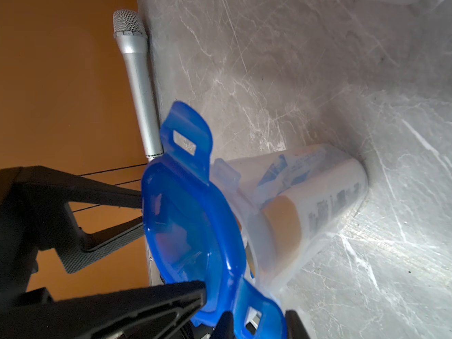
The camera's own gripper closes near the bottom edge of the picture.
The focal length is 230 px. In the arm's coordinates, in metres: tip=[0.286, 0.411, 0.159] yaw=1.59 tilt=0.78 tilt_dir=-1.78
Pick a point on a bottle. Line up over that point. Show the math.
Bottle: pixel (328, 194)
Where the gripper would land: (268, 315)
Error right in the picture: about -0.012 m (as if seen from straight overhead; perspective puts the point's pixel right of the landing spot)
Error up in the picture: about 0.032 m
Picture right, in the arm's axes = (cos(yaw), sin(yaw)) = (cos(1.59), sin(1.59)) = (-0.019, 1.000)
Picture up, in the arm's axes = (-sin(yaw), cos(yaw)) = (-1.000, -0.019)
Move = error right * picture right + error up * picture up = -0.012 * (-0.019, 1.000) + 0.032 * (-1.000, -0.019) = (-0.032, -0.013) m
Goal = tip + move = (0.286, 0.411) + (-0.032, -0.013) = (0.254, 0.398) m
Distance to move = sqrt((-0.032)^2 + (-0.013)^2) = 0.035 m
Lined up to begin with (within 0.02 m)? 0.035 >= 0.02, so no
